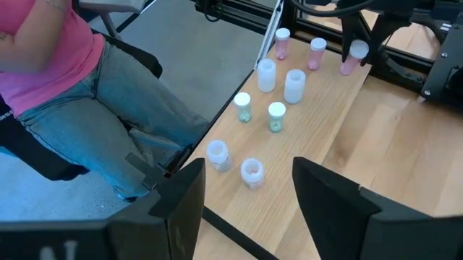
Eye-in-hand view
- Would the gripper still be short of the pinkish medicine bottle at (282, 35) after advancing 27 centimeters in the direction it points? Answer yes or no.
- Yes
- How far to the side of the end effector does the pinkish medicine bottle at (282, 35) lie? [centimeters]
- 8.5 centimeters right.
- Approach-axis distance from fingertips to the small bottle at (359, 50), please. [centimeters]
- Something like 27.0 centimeters.
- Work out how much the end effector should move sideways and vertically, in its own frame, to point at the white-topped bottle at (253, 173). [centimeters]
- The gripper should go 1.9 centimeters right and 12.3 centimeters down.
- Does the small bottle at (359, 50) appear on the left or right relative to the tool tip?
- From what I can see, right.
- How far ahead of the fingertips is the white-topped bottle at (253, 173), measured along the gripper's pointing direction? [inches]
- Still 7.7 inches.
